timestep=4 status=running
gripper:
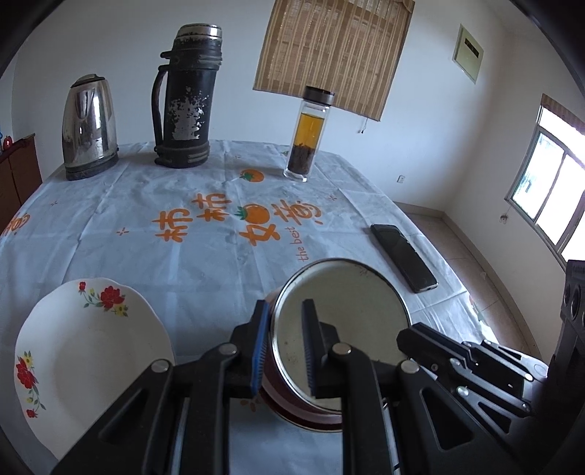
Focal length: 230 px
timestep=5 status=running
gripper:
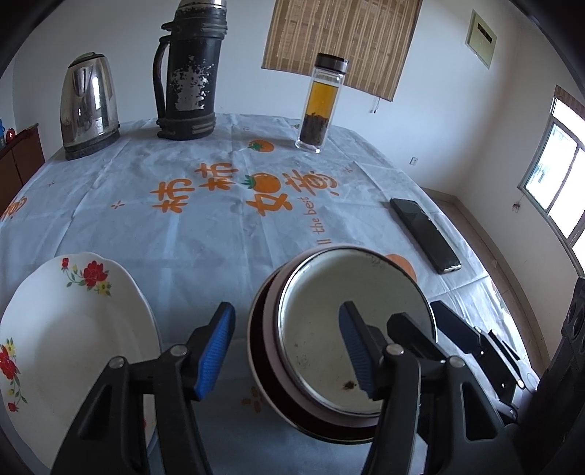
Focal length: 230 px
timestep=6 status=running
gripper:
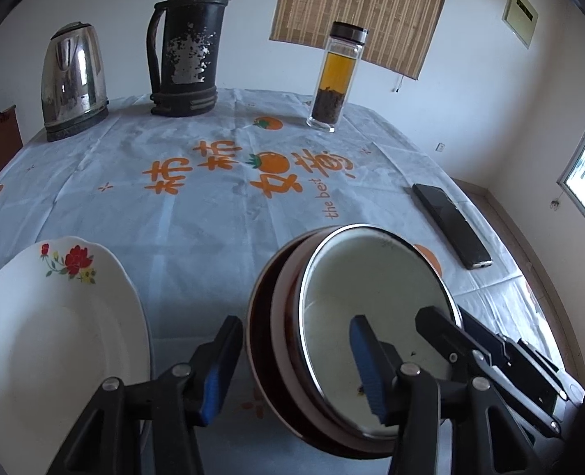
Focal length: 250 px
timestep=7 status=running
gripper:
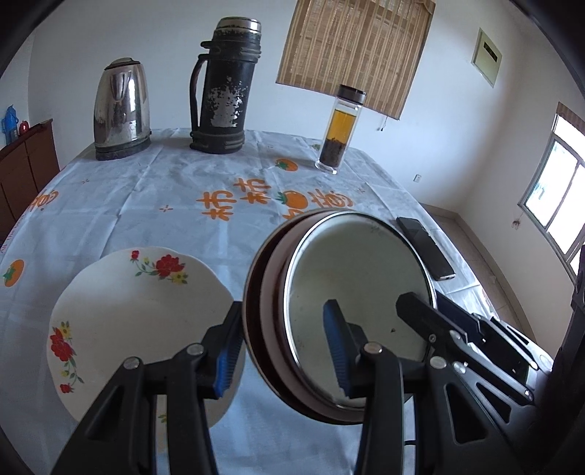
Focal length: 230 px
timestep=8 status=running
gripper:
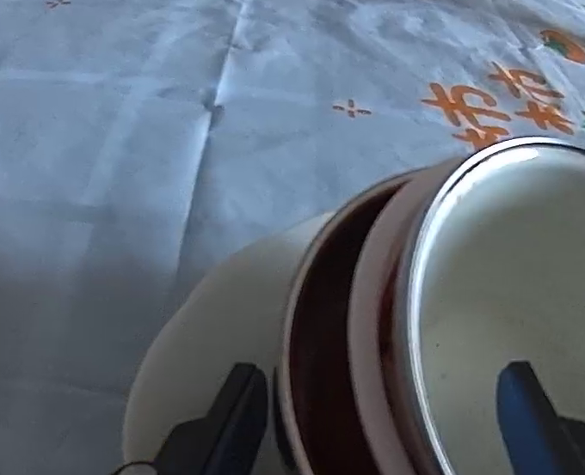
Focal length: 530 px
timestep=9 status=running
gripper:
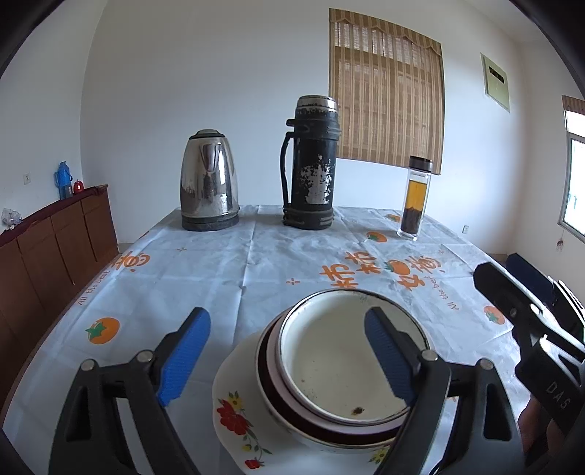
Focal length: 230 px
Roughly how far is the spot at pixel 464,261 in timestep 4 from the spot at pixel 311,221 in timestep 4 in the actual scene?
276.1 centimeters
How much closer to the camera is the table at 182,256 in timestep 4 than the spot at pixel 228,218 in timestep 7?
4.9 centimeters
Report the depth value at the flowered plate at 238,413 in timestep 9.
12.5 centimeters
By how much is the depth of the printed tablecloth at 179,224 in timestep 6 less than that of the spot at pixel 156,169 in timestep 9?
143.0 centimeters
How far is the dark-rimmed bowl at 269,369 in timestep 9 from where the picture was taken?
10.8 centimeters
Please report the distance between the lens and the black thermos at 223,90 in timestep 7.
36.2 centimeters
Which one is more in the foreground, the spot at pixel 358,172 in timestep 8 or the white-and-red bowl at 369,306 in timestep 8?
the white-and-red bowl at 369,306 in timestep 8
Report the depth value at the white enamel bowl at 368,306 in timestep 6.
14.1 centimeters
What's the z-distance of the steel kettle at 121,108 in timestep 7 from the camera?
32.3 centimeters
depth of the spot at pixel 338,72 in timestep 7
133.1 centimeters
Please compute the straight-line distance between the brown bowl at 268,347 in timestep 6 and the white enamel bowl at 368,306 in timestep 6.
7.5 centimeters
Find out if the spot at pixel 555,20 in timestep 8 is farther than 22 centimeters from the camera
yes
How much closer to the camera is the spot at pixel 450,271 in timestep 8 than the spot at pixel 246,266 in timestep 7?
13.2 centimeters
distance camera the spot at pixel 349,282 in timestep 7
14.5 centimeters
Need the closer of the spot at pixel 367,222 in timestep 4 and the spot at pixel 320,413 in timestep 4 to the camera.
the spot at pixel 320,413 in timestep 4
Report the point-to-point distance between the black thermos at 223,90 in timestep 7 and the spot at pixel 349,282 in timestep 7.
44.5 centimeters
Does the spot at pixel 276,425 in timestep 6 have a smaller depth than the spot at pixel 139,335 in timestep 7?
yes
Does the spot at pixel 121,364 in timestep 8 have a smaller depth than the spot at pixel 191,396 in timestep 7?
no
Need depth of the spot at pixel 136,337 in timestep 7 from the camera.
15.3 centimeters
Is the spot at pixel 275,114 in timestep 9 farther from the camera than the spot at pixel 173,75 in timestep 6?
yes
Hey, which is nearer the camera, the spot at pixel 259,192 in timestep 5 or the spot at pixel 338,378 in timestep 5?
the spot at pixel 338,378 in timestep 5
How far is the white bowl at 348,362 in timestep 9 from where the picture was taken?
15.4 centimeters
